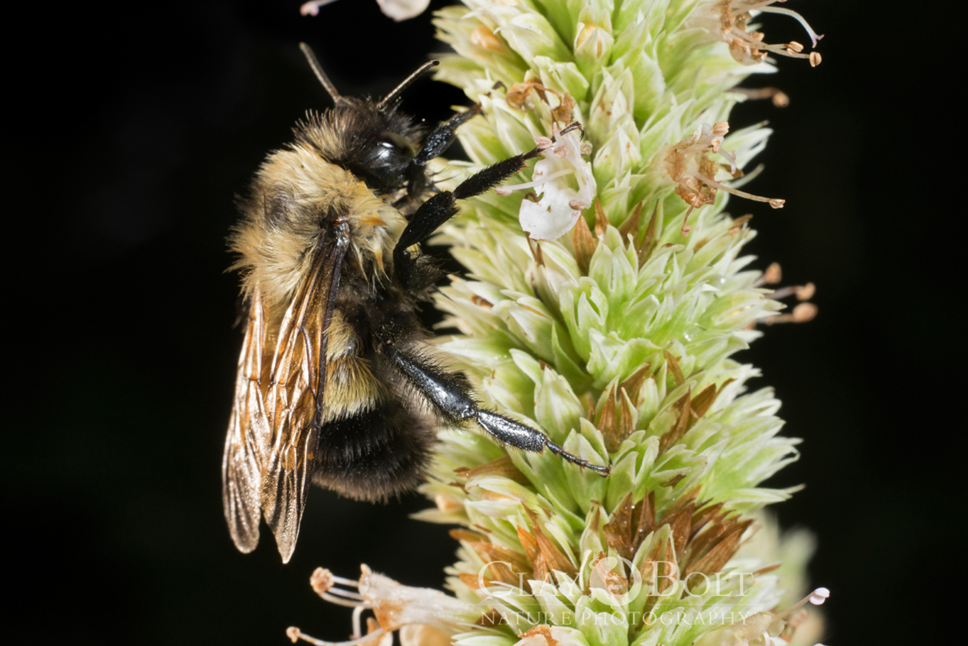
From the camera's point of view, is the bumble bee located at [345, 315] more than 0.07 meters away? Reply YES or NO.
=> NO
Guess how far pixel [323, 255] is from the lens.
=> About 0.039 meters from the camera.
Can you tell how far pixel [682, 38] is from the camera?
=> 0.035 meters or so.
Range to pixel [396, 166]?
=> That's 0.040 meters.
